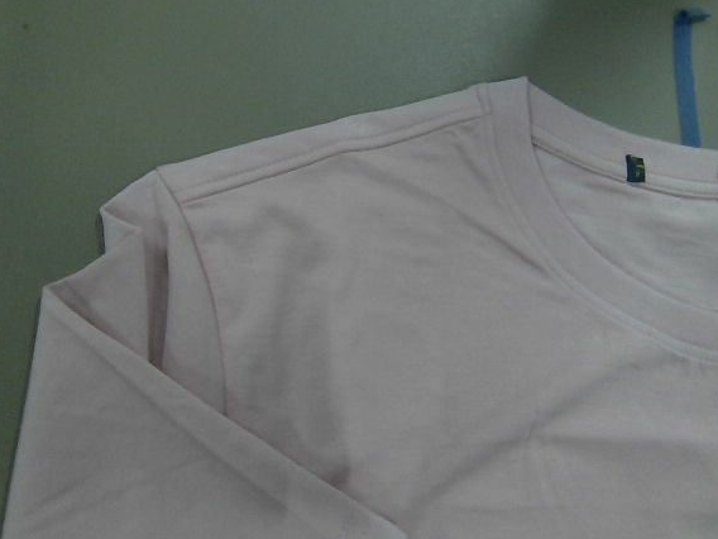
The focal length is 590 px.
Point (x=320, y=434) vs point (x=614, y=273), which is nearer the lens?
point (x=320, y=434)
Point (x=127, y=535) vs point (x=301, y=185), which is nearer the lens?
point (x=127, y=535)
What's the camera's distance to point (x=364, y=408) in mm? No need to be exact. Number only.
206
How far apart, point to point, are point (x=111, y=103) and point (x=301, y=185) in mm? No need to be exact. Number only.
76
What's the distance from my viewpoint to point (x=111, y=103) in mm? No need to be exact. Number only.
215
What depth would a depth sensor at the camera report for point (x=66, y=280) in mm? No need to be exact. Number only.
197
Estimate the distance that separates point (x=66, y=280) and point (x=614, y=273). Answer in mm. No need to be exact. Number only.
207
